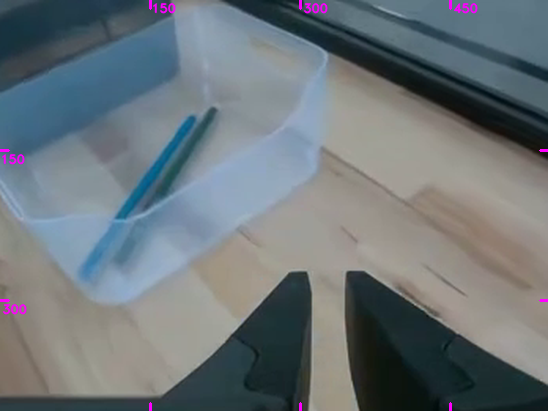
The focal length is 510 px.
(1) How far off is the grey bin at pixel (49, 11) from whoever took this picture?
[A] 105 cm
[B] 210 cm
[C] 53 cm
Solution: [C]
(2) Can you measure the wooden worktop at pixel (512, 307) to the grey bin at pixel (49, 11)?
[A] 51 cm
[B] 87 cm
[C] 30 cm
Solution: [A]
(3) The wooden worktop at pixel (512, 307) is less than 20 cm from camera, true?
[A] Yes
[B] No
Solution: [B]
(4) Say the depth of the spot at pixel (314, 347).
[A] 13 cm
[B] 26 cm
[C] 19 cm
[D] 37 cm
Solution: [B]
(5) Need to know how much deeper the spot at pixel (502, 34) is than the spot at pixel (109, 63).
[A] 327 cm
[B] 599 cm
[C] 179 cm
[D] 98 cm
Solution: [C]
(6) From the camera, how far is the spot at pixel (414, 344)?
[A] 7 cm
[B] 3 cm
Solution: [A]
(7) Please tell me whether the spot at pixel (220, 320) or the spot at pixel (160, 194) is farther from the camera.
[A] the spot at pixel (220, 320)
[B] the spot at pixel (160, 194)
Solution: [B]
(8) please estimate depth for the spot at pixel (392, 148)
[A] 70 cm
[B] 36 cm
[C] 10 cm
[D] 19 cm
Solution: [B]
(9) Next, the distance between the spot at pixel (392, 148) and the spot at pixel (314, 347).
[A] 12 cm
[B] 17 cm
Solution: [B]
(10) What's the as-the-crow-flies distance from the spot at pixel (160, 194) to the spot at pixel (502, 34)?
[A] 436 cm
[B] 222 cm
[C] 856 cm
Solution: [B]
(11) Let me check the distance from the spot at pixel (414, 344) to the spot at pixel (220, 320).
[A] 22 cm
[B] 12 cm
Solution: [A]
